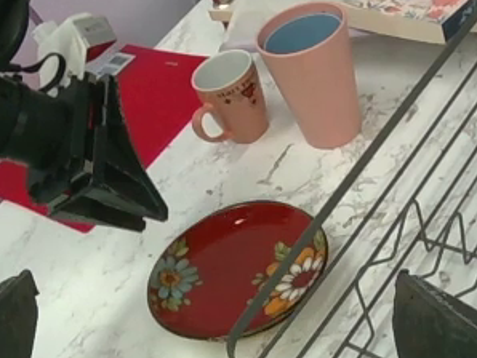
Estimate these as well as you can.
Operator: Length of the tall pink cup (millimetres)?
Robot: 144 millimeters.
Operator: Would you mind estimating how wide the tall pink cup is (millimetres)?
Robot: 73 millimeters.
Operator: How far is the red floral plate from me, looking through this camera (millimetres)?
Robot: 551 millimeters.
